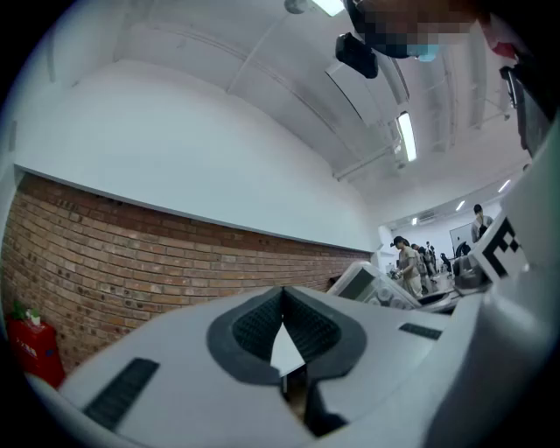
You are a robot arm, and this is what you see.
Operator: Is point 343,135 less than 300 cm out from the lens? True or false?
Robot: True
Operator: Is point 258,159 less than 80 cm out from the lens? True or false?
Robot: False
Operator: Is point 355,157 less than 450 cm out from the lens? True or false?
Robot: True
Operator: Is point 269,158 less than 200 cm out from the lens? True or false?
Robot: True
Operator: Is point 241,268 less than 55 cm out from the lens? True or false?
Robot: False
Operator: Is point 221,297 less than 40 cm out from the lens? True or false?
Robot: False
